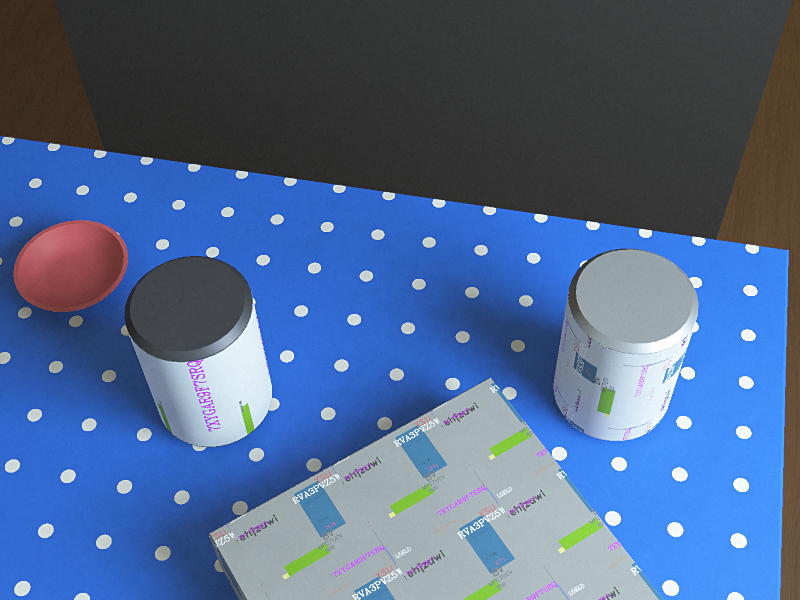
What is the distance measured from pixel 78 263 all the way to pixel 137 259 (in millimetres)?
41

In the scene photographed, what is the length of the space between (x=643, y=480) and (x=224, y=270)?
286 millimetres

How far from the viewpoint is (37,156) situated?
0.893 meters

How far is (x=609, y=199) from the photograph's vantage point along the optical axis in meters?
1.322

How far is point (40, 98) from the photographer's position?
2.209 m

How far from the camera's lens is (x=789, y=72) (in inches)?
86.75

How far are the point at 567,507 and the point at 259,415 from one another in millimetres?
204

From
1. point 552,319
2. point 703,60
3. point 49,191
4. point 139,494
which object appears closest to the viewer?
point 139,494

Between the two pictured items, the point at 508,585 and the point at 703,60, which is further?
the point at 703,60

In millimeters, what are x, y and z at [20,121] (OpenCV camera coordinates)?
(-701, -330, 2176)

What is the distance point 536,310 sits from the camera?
802mm

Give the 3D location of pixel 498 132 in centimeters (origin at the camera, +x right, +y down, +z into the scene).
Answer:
(10.6, -18.1, 127.1)

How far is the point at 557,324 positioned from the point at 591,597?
0.215 meters

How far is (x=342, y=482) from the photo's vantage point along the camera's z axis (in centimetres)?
67.7

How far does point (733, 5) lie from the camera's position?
42.25 inches

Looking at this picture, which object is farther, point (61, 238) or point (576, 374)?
point (61, 238)

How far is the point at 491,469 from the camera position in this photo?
680 millimetres

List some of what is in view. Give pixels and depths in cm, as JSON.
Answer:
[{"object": "bowl", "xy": [70, 266], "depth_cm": 82.7}]
